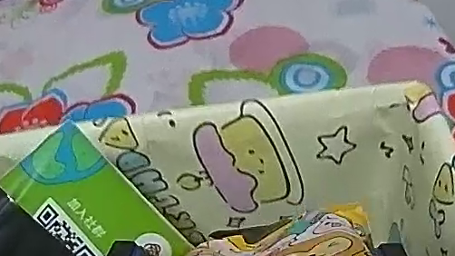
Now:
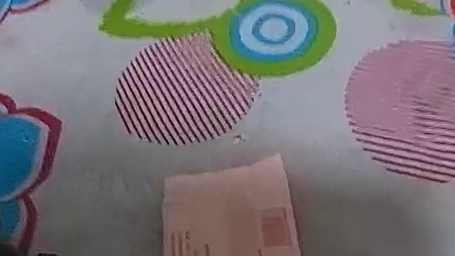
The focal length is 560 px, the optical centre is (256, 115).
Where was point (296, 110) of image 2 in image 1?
out of view
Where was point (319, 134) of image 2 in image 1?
out of view
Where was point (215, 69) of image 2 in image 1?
out of view
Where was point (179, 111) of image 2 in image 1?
out of view
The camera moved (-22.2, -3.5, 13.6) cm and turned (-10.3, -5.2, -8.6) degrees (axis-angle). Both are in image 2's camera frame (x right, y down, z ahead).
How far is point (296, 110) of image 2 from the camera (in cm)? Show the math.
In image 1: out of view, so can't triangulate
Depth ≈ 19.8 cm
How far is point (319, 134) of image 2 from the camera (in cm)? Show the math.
In image 1: out of view, so can't triangulate
Depth ≈ 19.0 cm
